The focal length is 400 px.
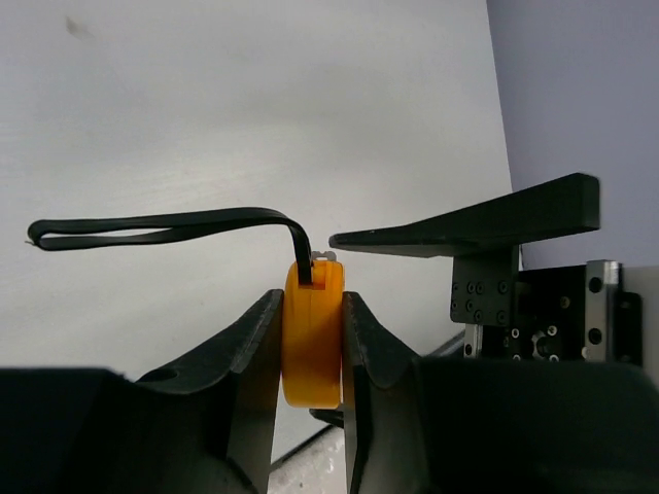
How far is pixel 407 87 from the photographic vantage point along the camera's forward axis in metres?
0.540

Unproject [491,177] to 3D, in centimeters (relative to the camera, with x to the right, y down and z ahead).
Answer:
(27.7, -12.7, 66.9)

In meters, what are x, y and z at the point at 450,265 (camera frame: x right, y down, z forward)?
(0.188, 0.018, 0.605)

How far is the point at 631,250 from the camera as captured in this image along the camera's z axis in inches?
25.57

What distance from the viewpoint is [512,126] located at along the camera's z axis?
73.2 cm

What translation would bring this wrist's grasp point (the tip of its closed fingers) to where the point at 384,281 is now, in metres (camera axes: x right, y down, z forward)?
(0.082, 0.019, 0.372)

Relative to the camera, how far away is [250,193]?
40.4cm

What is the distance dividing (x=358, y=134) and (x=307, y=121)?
0.076 meters

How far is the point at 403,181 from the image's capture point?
539 millimetres

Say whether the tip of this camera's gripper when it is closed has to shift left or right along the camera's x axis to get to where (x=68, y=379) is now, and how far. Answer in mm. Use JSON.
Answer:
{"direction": "left", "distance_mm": 16}

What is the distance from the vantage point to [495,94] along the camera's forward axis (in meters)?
0.672

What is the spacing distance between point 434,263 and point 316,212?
0.218 metres

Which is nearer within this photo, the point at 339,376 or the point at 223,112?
the point at 339,376

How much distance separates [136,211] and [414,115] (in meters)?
0.382

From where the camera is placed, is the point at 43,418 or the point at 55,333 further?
the point at 55,333

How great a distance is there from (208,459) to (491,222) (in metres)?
0.151

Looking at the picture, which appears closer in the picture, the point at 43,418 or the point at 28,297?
the point at 43,418

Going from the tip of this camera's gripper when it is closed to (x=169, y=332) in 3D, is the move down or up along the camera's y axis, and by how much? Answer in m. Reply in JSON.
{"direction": "down", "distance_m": 0.054}

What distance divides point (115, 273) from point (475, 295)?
279mm

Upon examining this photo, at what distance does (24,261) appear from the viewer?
294mm

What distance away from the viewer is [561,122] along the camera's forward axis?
670 millimetres

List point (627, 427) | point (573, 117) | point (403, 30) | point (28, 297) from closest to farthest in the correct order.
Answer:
point (627, 427)
point (28, 297)
point (403, 30)
point (573, 117)

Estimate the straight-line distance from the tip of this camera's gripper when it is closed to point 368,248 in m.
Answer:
0.069

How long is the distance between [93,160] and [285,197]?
7.15 inches

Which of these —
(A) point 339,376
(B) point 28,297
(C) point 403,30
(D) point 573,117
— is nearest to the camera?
(A) point 339,376

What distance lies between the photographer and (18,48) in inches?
11.36

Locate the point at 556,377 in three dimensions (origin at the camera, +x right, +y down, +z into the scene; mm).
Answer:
(19, 10, 34)
